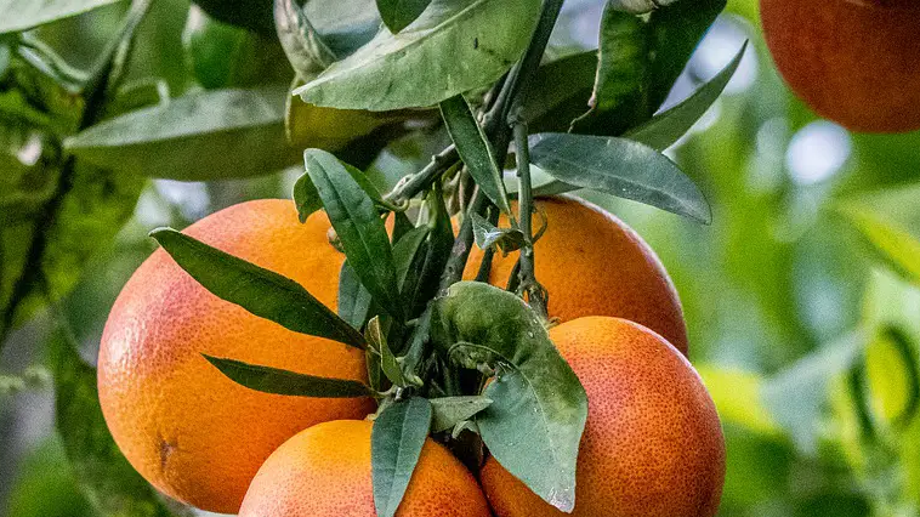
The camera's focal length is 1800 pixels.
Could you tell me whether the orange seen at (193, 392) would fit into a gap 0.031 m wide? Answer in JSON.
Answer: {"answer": false}
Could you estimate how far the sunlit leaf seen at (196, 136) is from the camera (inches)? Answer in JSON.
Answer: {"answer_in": 20}
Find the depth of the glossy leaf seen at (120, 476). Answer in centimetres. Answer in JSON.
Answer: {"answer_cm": 57}
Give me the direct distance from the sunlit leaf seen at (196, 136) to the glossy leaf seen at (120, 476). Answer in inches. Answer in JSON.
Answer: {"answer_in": 5}
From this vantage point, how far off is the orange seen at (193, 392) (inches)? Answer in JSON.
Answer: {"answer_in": 17}
